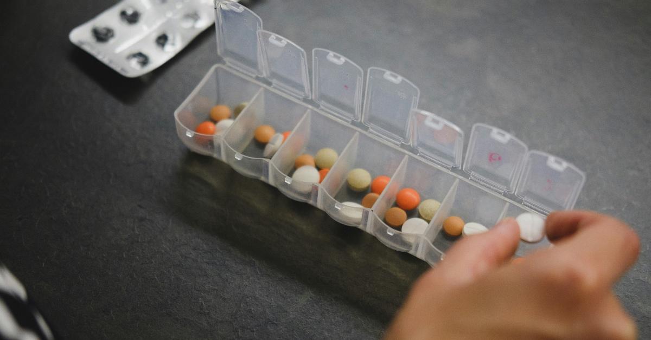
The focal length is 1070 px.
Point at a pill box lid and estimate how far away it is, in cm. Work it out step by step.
Location: (388, 104)
Edge pixels: (383, 69), (394, 142)
Span in the image = √((394 - 383)² + (142 - 69)²) = 74 px
Actual span ≈ 2.7 cm
Distance from the camera = focal length · actual span / span in the image = 1070 · 2.7 / 74 = 39.0 cm
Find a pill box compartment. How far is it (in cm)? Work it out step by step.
Location: (424, 188)
Edge pixels: (383, 242), (431, 165)
Span in the image = √((431 - 383)² + (242 - 165)²) = 91 px
Actual span ≈ 3.3 cm
Distance from the camera = focal length · actual span / span in the image = 1070 · 3.3 / 91 = 38.8 cm
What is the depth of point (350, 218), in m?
0.379
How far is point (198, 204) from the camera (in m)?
0.393
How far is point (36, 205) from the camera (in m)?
0.391
